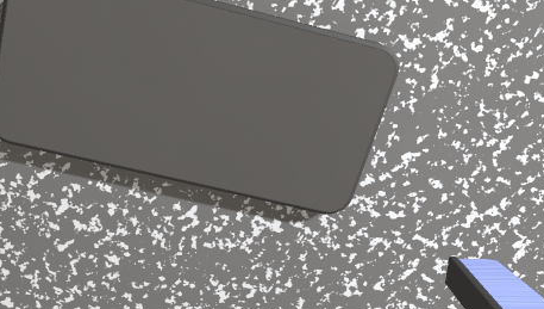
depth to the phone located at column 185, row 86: 21.4 cm.
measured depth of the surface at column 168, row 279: 25.0 cm.
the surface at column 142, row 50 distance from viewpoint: 20.7 cm.
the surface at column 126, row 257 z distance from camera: 24.4 cm.
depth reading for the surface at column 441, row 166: 25.0 cm.
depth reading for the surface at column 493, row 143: 25.0 cm.
